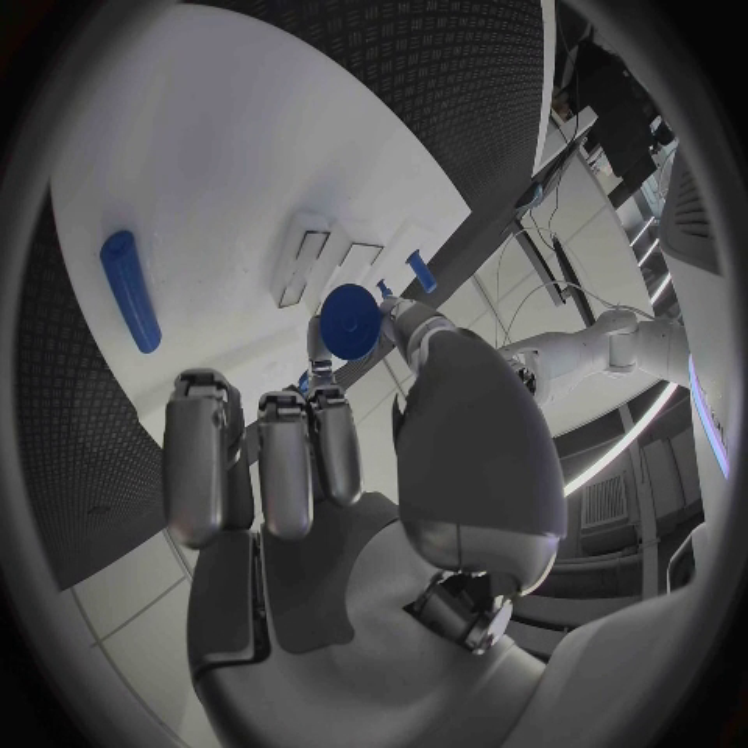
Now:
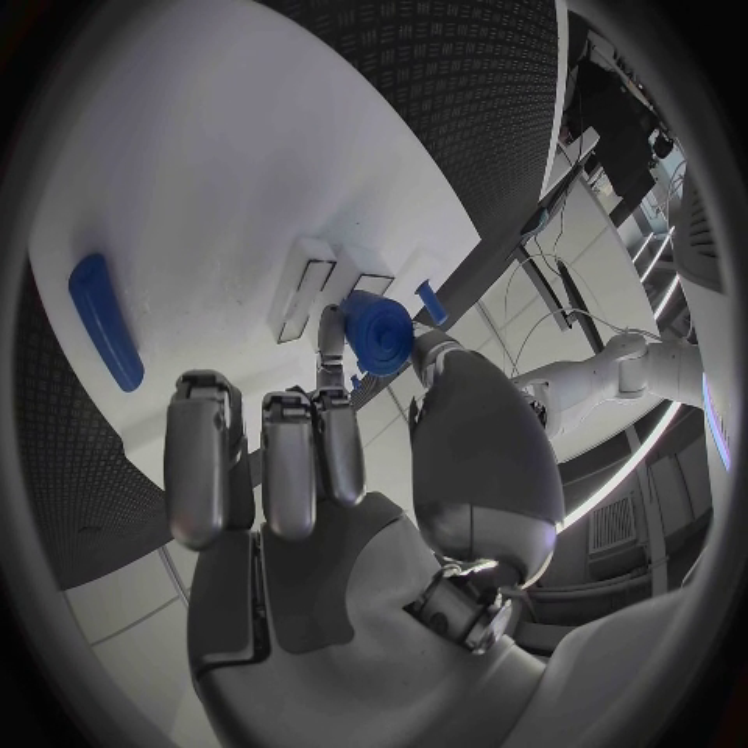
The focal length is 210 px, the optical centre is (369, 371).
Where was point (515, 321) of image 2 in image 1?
[510, 295]
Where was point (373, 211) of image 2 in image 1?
[362, 187]
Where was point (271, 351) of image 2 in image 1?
[273, 316]
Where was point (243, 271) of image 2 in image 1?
[249, 243]
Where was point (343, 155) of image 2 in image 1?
[335, 140]
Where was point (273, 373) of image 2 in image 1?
[274, 337]
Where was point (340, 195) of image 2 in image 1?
[333, 174]
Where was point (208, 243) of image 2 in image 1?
[219, 220]
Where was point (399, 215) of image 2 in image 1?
[387, 190]
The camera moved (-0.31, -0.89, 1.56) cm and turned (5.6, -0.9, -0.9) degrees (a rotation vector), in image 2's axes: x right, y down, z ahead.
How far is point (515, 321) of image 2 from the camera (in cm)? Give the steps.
In image 1: (510, 295)
Lens distortion: too large to triangulate
Depth by eye ≈ 126.4 cm
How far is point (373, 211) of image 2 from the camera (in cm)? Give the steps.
In image 1: (362, 187)
Lens distortion: too large to triangulate
Depth by eye ≈ 10.8 cm
